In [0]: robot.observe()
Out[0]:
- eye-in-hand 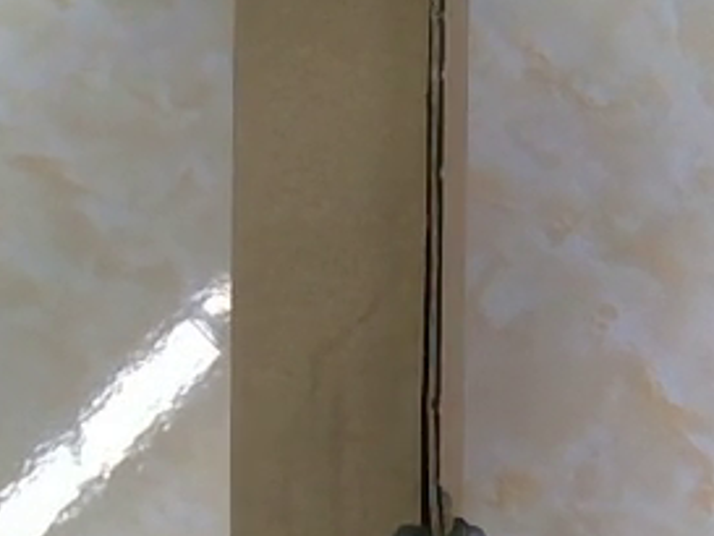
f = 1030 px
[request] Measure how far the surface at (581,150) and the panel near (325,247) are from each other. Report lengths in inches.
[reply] That's roughly 6.5in.
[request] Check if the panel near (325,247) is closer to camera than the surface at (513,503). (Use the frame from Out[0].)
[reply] yes
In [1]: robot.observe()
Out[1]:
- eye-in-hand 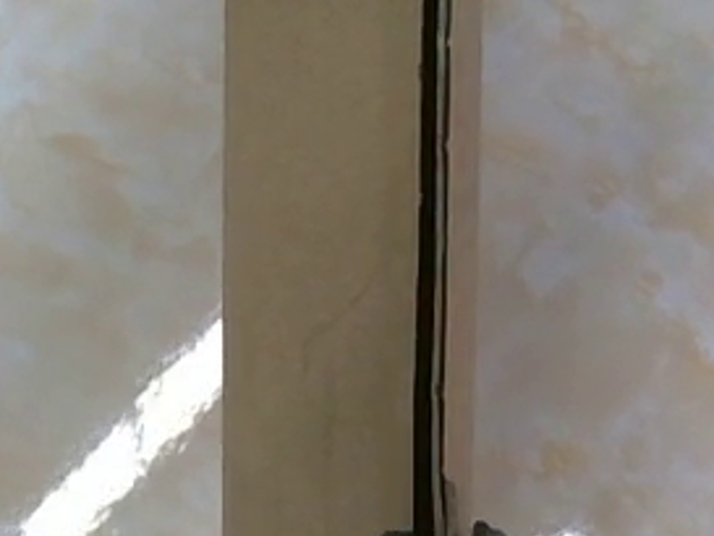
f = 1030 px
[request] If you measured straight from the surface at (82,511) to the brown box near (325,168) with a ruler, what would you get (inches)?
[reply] Looks like 6.6in.
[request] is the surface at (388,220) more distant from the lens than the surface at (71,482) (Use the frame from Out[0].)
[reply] no
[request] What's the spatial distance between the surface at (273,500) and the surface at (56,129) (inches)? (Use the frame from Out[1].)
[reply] It comes to 6.6in.
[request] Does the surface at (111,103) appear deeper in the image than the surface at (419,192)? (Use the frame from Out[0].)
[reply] yes
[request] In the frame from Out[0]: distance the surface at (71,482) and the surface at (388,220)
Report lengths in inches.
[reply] They're about 6.5in apart.
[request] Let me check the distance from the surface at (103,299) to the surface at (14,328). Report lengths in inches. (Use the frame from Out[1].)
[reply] The distance is about 1.0in.
